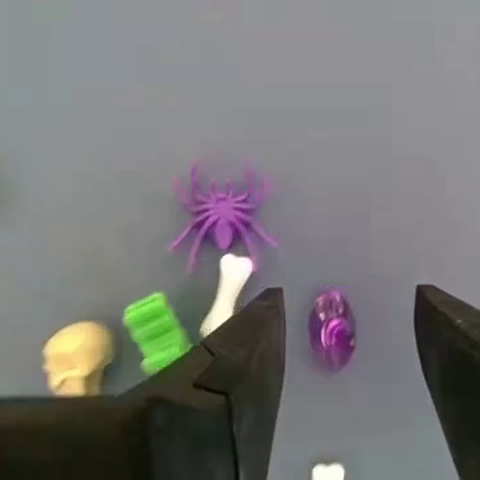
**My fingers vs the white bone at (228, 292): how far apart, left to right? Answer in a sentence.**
For the fingers to line up with the white bone at (228, 292), the hand should shift 3.2 centimeters to the left.

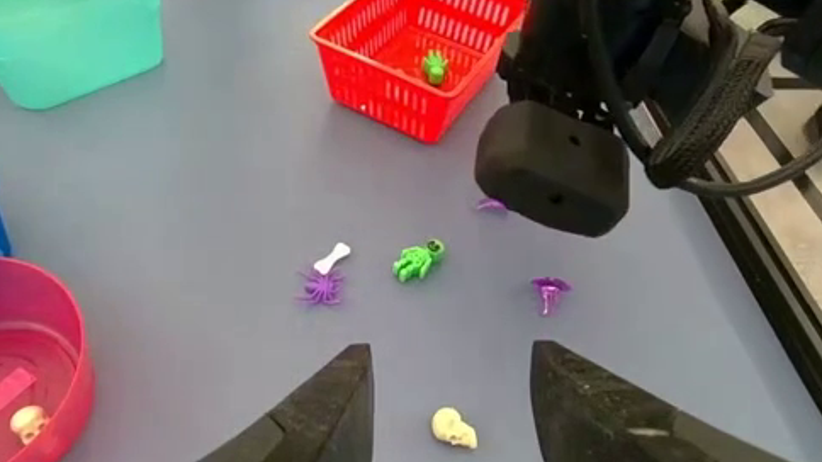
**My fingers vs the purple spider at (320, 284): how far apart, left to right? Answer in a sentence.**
For the fingers to line up with the purple spider at (320, 284), the hand should shift 5.5 centimeters to the left.

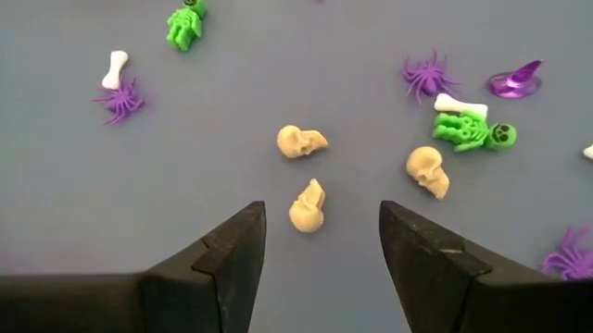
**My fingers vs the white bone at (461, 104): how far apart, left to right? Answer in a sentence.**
For the fingers to line up with the white bone at (461, 104), the hand should shift 7.2 centimeters to the right.

